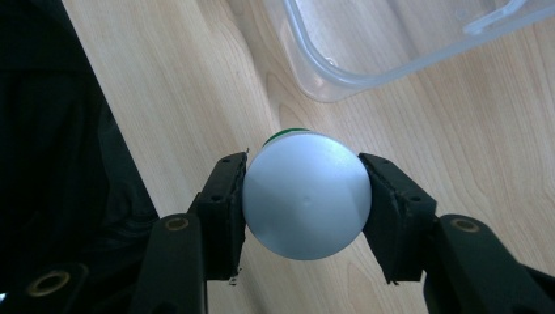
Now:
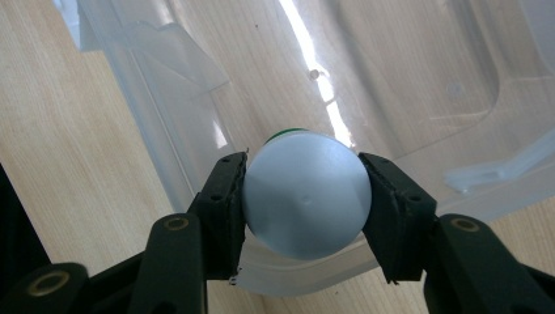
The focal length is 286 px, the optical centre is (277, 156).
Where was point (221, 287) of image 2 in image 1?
hidden
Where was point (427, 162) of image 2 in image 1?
[439, 71]
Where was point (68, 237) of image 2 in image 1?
[146, 128]
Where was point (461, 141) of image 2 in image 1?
[465, 55]
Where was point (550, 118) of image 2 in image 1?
[534, 38]
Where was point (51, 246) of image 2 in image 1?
[131, 136]
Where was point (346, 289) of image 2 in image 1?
hidden
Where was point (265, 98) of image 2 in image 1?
[313, 16]
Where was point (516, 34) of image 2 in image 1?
out of view
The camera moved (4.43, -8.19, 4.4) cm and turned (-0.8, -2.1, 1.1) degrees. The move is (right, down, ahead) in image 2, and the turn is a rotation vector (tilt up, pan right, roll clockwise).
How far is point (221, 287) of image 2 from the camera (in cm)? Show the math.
Same point in image 1: hidden, so can't triangulate
Depth by eye: about 19.5 cm
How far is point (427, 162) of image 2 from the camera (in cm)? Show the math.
Same point in image 1: (439, 71)
Lens distortion: small
With the camera's turn undone = (439, 71) rotated by (0.8, 2.1, -1.1) degrees = (452, 61)
Parallax in y = 61 - 162 = -101 px
Pixels from centre = 61 - 156 = -95 px
Depth = (focal length * move down - pixels from centre * move ahead) / parallax = (286 * (-8.19) - (-95) * 4.4) / (-101) = (-2342.34 - (-418)) / (-101) = -1924.34 / (-101) = 19.1 cm
